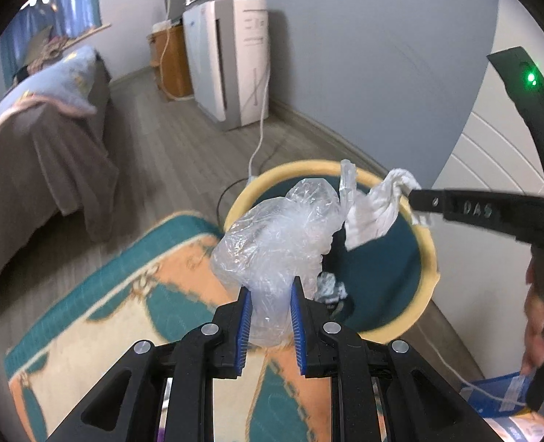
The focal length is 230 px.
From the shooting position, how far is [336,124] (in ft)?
2.332

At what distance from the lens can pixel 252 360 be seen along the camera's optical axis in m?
0.185

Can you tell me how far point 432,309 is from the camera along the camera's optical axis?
42.5cm

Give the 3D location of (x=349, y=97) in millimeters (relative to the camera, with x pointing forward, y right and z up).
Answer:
(603, 241, 390)

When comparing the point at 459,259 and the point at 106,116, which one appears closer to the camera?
the point at 459,259

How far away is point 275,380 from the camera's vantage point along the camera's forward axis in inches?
6.76

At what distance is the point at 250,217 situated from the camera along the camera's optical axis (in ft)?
0.446

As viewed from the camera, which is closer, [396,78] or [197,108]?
[396,78]

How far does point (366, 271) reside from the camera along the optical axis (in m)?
0.376

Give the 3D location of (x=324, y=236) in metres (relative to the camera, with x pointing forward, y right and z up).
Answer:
(0.147, 0.035, -0.010)

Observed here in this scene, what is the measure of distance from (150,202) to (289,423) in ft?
2.239

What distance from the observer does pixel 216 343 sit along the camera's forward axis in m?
0.069

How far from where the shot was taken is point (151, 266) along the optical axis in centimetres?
24.2

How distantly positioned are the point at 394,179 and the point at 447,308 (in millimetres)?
457

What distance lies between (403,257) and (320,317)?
25.9 centimetres

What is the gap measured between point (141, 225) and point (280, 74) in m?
0.791

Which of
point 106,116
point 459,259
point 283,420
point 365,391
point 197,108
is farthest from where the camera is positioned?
point 106,116

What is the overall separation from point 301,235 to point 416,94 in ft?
1.787

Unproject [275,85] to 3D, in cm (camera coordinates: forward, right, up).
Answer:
(87.8, 1.4, 60.8)

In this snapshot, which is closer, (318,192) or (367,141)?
(318,192)

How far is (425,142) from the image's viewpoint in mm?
459

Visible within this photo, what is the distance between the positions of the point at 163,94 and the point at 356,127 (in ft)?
4.563

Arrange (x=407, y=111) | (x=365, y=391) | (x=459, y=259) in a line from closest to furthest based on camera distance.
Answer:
(x=365, y=391)
(x=459, y=259)
(x=407, y=111)
